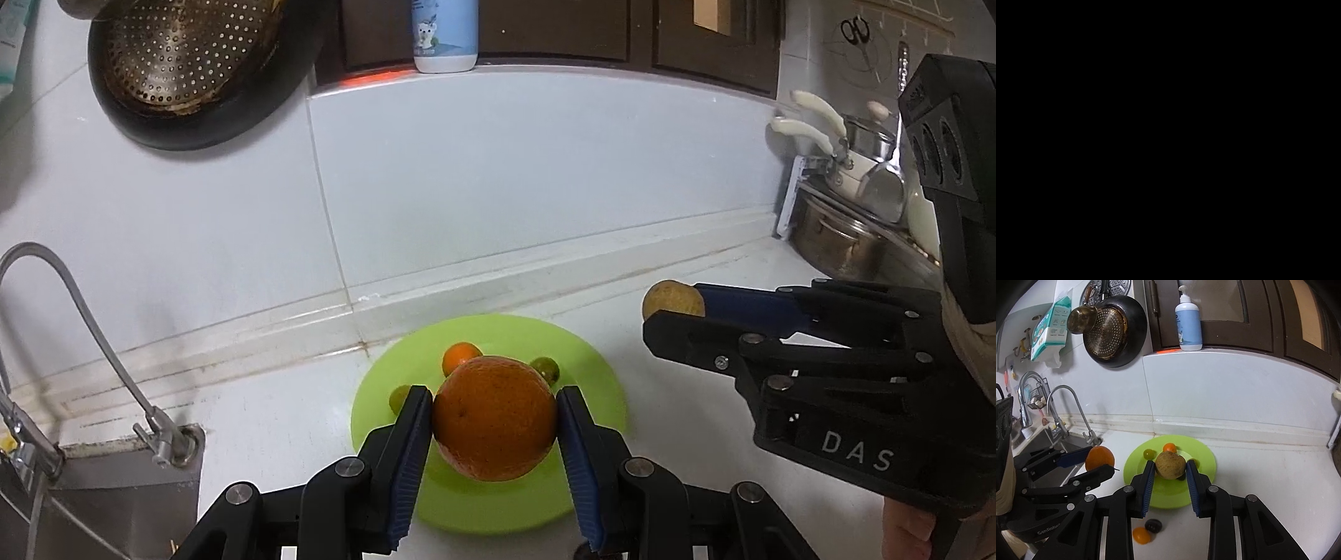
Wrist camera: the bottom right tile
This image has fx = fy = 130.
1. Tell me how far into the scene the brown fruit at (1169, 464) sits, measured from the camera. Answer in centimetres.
11.1 cm.
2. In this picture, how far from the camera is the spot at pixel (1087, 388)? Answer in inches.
16.8 in.
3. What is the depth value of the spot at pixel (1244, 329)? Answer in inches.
9.6 in.
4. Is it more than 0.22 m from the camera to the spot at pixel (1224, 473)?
Yep.
